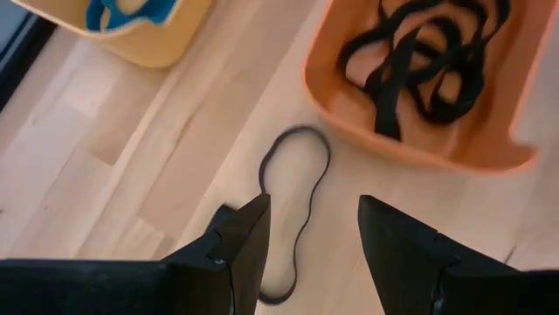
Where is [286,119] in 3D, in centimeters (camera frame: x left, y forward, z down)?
(-0.4, 25.4, -3.7)

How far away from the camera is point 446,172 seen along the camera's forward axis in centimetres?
23.4

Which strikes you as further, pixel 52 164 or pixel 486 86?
pixel 52 164

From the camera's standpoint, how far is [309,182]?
24.3cm

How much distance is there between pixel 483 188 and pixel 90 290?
0.27m

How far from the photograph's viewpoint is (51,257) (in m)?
0.25

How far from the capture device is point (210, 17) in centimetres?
27.7

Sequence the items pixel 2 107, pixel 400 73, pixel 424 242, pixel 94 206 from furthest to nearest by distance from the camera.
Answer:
1. pixel 2 107
2. pixel 94 206
3. pixel 400 73
4. pixel 424 242

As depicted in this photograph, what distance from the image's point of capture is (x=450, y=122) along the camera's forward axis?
0.744ft

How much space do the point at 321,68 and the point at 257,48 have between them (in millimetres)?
86

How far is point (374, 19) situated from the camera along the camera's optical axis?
25.5 cm

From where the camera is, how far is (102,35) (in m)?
0.20

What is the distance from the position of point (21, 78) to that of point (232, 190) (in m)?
0.25

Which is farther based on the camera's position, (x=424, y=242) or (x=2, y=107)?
(x=2, y=107)

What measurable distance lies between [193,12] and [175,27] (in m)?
0.03

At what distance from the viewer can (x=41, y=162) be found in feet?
0.88

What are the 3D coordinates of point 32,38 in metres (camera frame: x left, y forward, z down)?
(0.260, 0.292, -0.127)

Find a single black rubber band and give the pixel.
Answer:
(292, 197)
